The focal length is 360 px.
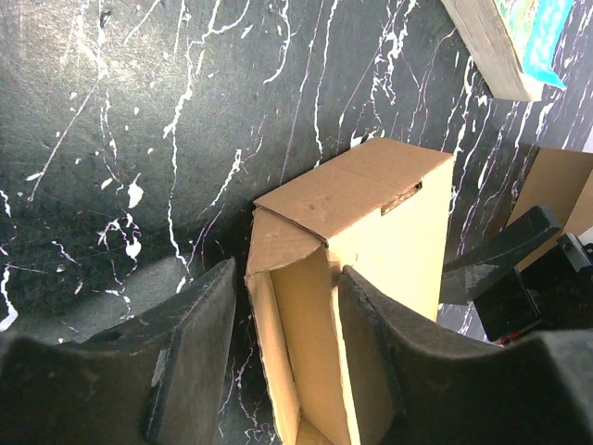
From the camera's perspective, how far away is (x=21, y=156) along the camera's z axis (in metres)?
0.110

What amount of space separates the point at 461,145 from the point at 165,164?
9.64 inches

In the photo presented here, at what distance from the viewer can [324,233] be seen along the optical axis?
0.141 m

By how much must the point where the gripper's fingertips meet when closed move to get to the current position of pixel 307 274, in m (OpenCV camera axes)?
(0.009, 0.003, 0.007)

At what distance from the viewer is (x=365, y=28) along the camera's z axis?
0.183 metres

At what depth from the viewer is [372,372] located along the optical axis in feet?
0.267

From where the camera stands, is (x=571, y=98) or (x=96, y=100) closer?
(x=96, y=100)

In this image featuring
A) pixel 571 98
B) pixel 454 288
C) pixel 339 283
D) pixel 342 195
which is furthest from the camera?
pixel 571 98

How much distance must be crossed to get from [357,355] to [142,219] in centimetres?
9.4

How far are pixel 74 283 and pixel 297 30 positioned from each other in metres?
0.137

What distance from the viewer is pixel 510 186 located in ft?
1.307

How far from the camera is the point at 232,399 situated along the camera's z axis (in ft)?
0.700

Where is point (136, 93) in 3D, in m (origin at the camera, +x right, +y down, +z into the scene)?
(-0.053, -0.046, 0.125)

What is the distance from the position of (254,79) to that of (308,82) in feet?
0.100

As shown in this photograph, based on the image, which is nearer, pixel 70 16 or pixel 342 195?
pixel 70 16

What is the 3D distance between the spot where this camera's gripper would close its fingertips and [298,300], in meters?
0.028

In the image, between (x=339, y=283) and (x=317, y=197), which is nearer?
(x=339, y=283)

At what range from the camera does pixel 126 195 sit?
0.441 ft

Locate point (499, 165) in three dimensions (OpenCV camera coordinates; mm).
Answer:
(209, -59, 359)

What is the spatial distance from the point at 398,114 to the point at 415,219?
3.26 inches

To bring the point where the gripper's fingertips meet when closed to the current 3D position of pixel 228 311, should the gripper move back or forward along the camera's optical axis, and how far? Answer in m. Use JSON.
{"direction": "back", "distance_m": 0.021}

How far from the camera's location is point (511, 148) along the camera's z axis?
0.363 m

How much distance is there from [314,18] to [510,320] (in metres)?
0.253

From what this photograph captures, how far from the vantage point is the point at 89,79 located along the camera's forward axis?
115 millimetres

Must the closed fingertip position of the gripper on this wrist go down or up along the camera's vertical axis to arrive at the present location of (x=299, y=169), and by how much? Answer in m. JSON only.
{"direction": "up", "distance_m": 0.047}

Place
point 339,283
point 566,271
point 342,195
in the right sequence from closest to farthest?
1. point 339,283
2. point 342,195
3. point 566,271

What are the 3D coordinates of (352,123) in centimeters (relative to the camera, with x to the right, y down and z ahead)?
(3.5, -5.6, 20.0)
